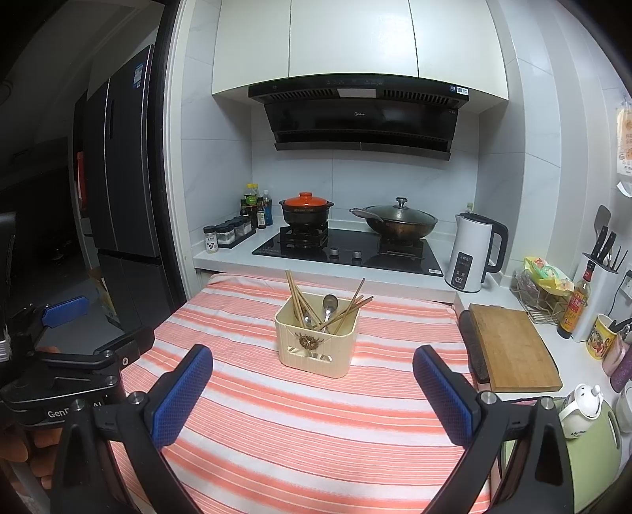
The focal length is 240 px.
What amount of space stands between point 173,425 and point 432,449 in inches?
15.79

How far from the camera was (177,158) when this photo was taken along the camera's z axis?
69.3cm

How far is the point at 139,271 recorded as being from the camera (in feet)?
3.11

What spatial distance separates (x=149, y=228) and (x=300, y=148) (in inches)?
30.64

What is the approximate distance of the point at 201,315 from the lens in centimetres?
62.6

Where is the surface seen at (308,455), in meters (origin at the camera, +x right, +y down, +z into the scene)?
(-0.006, 0.283, 0.299)

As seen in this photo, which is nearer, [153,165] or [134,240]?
[153,165]

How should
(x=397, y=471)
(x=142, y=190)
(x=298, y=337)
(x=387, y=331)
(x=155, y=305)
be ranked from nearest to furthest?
(x=397, y=471) < (x=298, y=337) < (x=387, y=331) < (x=142, y=190) < (x=155, y=305)

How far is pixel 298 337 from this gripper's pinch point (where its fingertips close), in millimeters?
313

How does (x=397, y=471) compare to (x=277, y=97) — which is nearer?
(x=397, y=471)

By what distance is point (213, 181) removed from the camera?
0.92 m

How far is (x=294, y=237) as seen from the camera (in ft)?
3.15

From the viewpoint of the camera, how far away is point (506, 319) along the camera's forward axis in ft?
1.52

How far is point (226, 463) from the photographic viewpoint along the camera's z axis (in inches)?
10.73

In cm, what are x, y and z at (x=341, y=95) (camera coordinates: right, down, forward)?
(11.3, -69.2, 76.1)

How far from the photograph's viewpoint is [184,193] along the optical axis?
2.537ft

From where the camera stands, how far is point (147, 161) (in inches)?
27.03

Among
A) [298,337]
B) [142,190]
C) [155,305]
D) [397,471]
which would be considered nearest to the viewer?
[397,471]

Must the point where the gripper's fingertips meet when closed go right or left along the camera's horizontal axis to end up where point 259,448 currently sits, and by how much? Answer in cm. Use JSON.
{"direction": "left", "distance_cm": 8.5}

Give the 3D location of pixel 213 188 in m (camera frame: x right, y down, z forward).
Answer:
(-0.420, -0.360, 0.925)

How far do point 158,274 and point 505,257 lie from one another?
4.452 feet

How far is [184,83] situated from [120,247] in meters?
0.85

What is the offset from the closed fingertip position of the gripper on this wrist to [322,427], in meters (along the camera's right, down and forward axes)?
(0.016, 0.222, 0.217)

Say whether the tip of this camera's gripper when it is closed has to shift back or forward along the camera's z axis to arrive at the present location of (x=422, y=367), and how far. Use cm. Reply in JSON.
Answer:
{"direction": "back", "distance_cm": 2.6}

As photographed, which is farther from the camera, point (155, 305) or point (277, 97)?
point (155, 305)

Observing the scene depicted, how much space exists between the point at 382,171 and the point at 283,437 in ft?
3.65

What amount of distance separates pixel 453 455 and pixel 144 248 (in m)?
1.21
